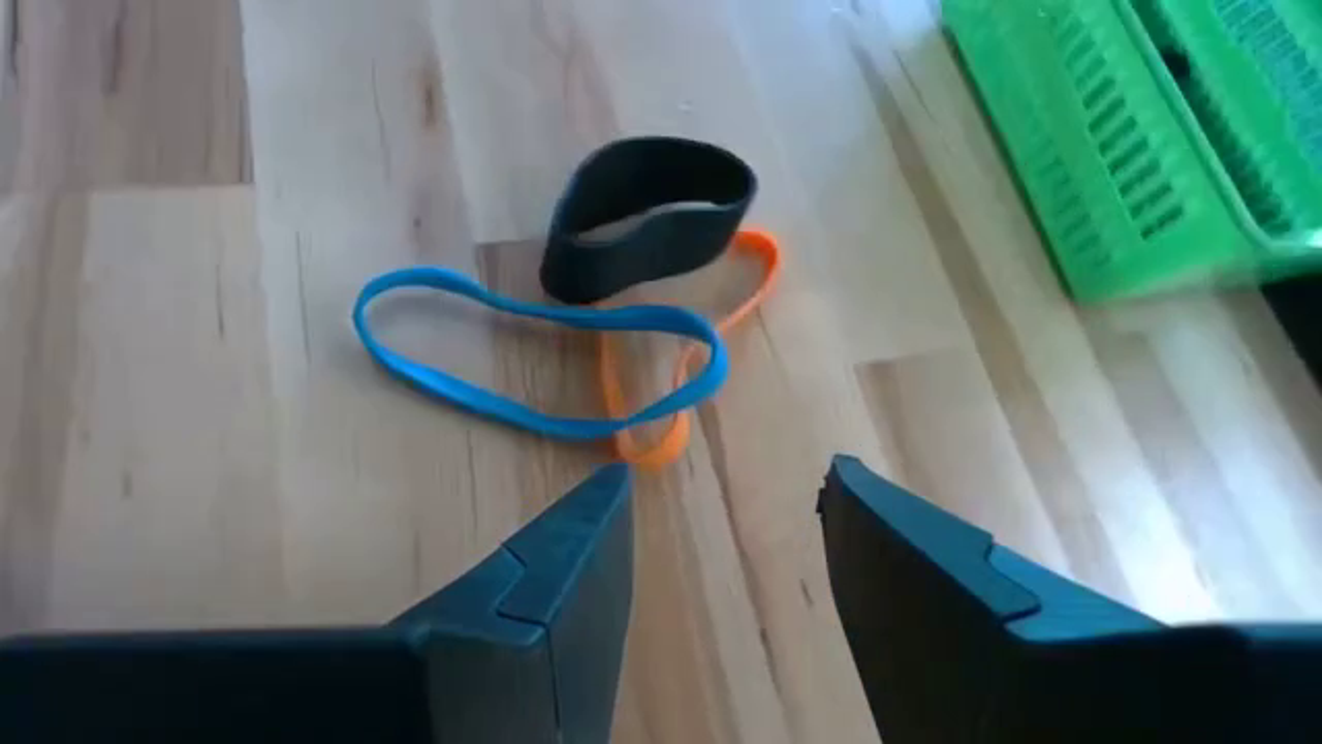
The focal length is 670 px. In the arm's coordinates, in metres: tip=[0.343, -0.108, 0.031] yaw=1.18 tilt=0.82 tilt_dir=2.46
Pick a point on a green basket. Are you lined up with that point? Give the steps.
Green basket: pixel (1153, 94)
Going straight down, the gripper lands at: (666, 531)
Offset right in the image: about 0.116 m
Offset up in the image: about 0.108 m
Image right, in the arm's axes = (cos(yaw), sin(yaw)) = (cos(1.18), sin(1.18)) = (0.381, 0.925)
Image up, in the arm's axes = (-sin(yaw), cos(yaw)) = (-0.925, 0.381)
Move = offset right * image right + offset up * image up = 0.116 * (0.381, 0.925) + 0.108 * (-0.925, 0.381) = (-0.056, 0.148) m
Target = tip + move = (0.343, -0.108) + (-0.056, 0.148) = (0.287, 0.040) m
Distance to move = sqrt((-0.056)^2 + 0.148^2) = 0.158 m
Lined up (within 0.02 m)? 0.158 >= 0.02, so no
